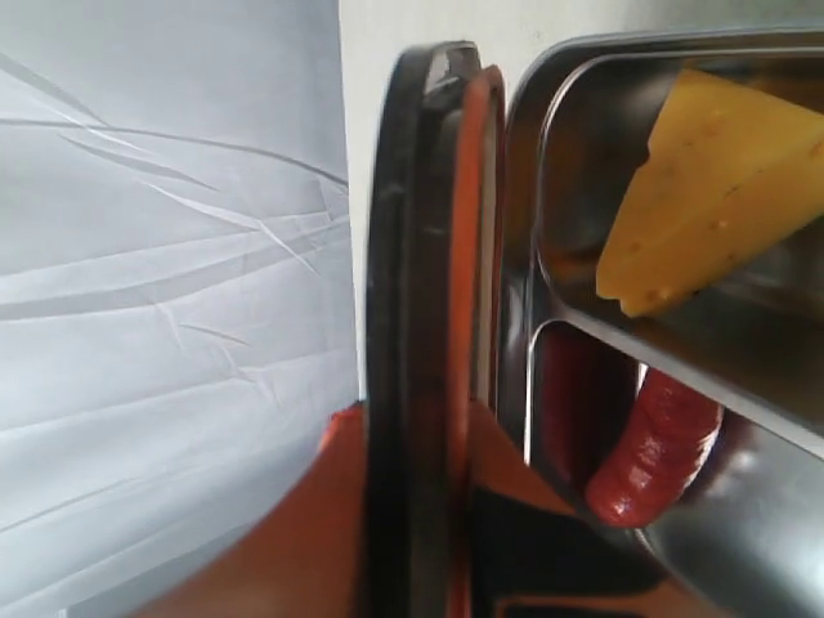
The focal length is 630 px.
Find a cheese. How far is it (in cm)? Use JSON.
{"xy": [730, 180], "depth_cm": 16.0}
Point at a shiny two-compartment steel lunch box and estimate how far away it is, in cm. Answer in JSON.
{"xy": [524, 202], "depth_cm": 21.7}
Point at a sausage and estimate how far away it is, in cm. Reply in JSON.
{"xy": [664, 444], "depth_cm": 21.4}
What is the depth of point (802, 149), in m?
0.150
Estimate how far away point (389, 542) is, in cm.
8.2
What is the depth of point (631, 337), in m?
0.188
